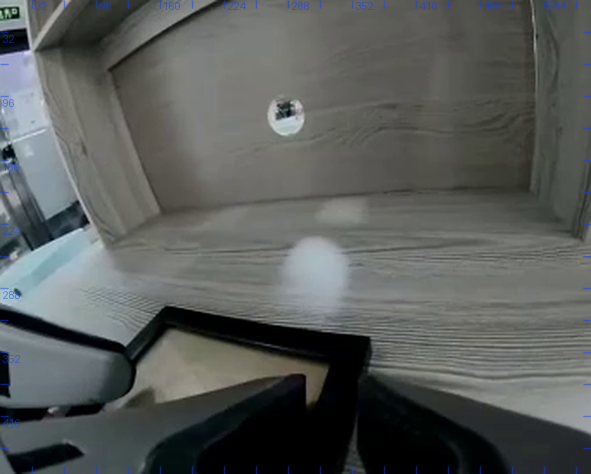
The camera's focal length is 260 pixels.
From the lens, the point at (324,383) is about 4.4in away.
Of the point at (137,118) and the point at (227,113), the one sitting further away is the point at (137,118).
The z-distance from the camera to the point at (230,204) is 16.5in.
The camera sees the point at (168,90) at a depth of 14.2in.
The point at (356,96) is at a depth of 10.9in.
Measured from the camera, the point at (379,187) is 12.5in away.
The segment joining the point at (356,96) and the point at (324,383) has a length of 11.5in.
